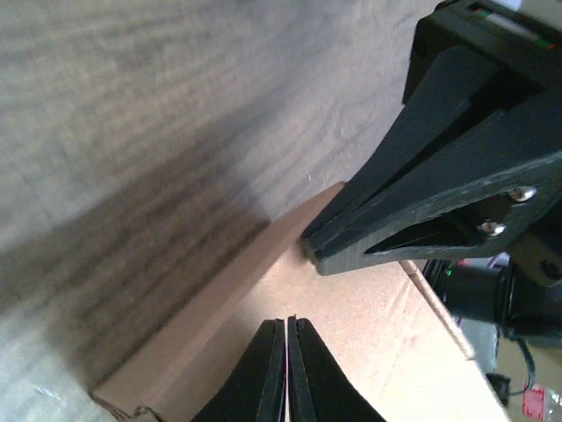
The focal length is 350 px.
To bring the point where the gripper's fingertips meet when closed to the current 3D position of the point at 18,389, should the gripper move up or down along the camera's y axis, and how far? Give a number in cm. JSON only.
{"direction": "down", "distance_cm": 1.9}

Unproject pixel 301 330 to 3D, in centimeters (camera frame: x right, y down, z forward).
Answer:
(0.4, 2.8, 8.4)

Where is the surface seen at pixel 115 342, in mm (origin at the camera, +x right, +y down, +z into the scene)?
(-62, 47, 125)

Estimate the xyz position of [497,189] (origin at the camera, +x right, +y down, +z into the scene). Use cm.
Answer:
(5.8, -0.7, 9.3)

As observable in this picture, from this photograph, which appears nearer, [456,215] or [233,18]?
[456,215]

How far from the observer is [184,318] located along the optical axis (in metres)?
0.128

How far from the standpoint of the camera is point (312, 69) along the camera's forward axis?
0.696 feet

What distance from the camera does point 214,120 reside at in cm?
15.7

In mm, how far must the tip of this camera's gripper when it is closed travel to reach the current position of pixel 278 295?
14

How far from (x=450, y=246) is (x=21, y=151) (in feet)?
0.469

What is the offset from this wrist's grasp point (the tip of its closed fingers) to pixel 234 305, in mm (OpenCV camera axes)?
(-15, -9, 3)

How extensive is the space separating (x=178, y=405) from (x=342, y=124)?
0.207 m

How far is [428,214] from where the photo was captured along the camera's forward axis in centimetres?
9.9

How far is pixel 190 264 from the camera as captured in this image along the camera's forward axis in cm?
15.0

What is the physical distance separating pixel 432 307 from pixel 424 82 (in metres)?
0.090

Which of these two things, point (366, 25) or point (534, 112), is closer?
point (534, 112)

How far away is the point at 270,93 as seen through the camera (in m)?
0.184

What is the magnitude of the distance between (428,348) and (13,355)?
0.143 metres

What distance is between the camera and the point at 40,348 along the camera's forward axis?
0.107 meters

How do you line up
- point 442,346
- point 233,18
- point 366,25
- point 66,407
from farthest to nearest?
point 366,25 → point 233,18 → point 442,346 → point 66,407

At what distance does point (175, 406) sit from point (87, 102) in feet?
0.325

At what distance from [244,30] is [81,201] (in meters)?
0.113

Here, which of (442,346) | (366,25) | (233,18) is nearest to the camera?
(442,346)

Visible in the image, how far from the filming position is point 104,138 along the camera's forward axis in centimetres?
12.0

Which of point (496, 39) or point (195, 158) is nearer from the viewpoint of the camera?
point (496, 39)

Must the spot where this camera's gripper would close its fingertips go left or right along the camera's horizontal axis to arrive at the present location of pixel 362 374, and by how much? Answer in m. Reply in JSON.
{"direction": "right", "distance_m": 0.025}

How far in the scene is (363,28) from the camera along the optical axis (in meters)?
0.261
